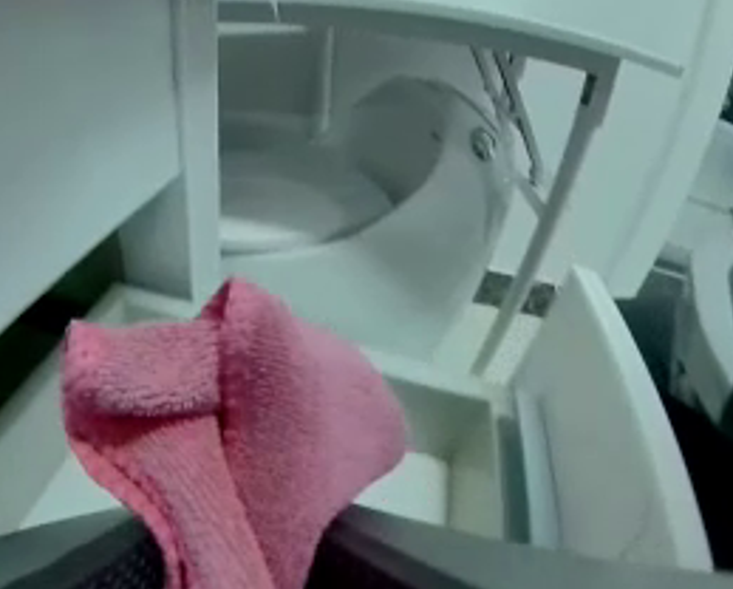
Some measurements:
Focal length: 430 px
Of the cloth at pixel (227, 395) and the surface at (199, 131), which sits deeper in the scene?
Answer: That would be the surface at (199, 131).
Of the surface at (120, 363) and the surface at (273, 89), which sits deeper in the scene?
Answer: That would be the surface at (273, 89).
Of the surface at (567, 474) and the surface at (400, 126), which sits deeper in the scene?
Answer: That would be the surface at (400, 126).
Of the surface at (536, 304) and the surface at (253, 511), which sits deeper in the scene?
Answer: That would be the surface at (536, 304).
Kindly provide the distance between the cloth at pixel (227, 395) and the surface at (536, 304).
Answer: roughly 125.1 centimeters
